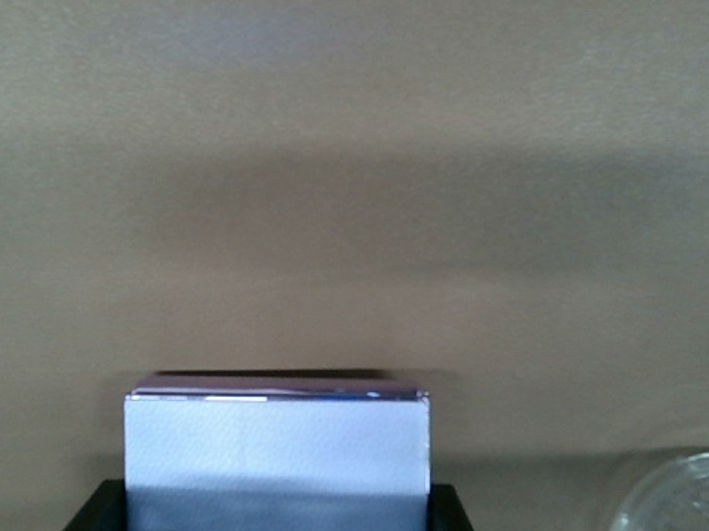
Comparing the point at column 567, row 495 with the point at column 579, row 61, the object at greater depth is the point at column 567, row 495.
As the crow flies, the point at column 567, row 495 to the point at column 241, row 91 is 14.6 centimeters.
Relative to the camera, the point at column 241, row 91 sits at a depth of 14.1 centimeters.
The camera's distance to the point at column 81, row 5 comes out to 13.4 centimeters.
